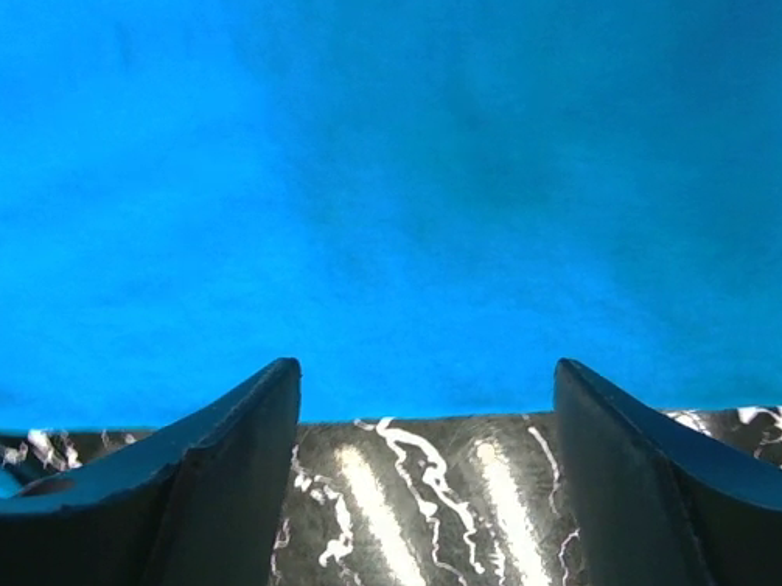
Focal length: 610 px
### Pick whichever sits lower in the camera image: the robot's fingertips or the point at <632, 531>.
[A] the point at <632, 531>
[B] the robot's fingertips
[A] the point at <632, 531>

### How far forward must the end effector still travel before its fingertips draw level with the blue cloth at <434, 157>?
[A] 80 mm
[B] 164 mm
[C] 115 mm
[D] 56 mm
[D] 56 mm

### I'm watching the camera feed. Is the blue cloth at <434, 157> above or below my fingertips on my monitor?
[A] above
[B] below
[A] above

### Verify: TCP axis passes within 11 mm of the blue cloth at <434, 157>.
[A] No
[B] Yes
[A] No

